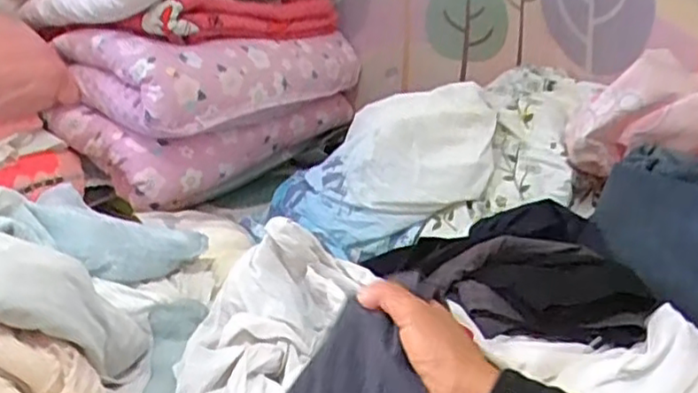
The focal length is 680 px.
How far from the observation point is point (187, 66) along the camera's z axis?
45.91 inches

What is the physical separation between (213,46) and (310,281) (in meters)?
0.621

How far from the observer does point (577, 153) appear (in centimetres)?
106.4

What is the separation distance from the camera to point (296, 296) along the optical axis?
729mm

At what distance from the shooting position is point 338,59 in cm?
153.6

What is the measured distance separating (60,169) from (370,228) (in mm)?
592

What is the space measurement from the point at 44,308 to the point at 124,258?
263 mm

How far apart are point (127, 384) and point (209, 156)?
65.4cm

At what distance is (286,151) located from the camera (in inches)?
60.68

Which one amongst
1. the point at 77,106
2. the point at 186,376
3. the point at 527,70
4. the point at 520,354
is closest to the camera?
the point at 186,376

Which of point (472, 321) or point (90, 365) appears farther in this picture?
point (472, 321)

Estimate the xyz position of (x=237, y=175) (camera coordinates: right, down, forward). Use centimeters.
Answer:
(-23.1, -4.3, 141.2)

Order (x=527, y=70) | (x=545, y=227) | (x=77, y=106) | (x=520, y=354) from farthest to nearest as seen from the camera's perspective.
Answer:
(x=527, y=70) → (x=77, y=106) → (x=545, y=227) → (x=520, y=354)

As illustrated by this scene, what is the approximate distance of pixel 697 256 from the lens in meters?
0.804

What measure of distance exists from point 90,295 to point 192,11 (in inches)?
27.41

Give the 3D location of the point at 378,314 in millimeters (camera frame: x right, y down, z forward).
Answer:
(19, 74, 428)

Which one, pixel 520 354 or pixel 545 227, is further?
pixel 545 227

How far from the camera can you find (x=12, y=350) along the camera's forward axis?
22.79 inches

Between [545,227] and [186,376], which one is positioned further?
[545,227]

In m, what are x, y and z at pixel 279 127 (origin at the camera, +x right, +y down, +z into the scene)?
(-0.147, -0.147, 1.442)

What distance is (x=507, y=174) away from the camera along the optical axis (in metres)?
1.111

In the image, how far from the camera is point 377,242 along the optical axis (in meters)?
1.133

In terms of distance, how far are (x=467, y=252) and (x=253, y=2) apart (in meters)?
0.815
